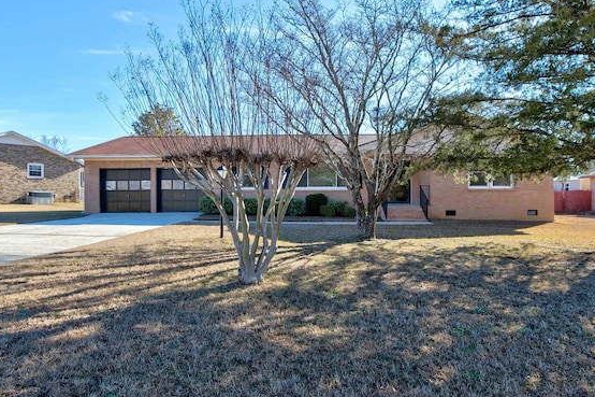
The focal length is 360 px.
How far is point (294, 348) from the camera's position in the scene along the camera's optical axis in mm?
3207

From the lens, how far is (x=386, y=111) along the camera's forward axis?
899 cm

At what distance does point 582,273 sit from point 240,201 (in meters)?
5.75

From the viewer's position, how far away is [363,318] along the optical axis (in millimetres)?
3907

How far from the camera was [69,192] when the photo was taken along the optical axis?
29386 millimetres

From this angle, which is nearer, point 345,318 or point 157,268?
point 345,318

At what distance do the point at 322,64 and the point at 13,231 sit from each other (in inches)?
413

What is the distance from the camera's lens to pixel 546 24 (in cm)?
554

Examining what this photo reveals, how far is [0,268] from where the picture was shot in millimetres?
6345

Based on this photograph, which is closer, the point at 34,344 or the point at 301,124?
the point at 34,344

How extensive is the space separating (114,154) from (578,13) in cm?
1940

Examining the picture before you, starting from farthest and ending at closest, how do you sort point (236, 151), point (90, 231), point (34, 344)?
point (90, 231), point (236, 151), point (34, 344)

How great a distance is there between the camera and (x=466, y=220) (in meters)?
15.3

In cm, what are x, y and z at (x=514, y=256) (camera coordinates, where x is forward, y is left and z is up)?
(742, -456, -121)

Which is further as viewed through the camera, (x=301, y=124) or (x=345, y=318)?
(x=301, y=124)

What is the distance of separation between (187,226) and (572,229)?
13522mm

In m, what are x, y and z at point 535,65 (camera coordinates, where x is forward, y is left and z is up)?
(5.97, -4.02, 2.25)

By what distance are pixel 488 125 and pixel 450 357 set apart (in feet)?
18.2

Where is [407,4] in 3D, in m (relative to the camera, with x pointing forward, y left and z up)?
(7.99, -2.45, 4.30)

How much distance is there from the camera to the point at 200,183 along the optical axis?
17.3 feet

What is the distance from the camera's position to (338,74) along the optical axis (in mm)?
8472

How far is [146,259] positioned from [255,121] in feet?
12.8

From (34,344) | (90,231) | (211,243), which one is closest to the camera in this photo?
(34,344)
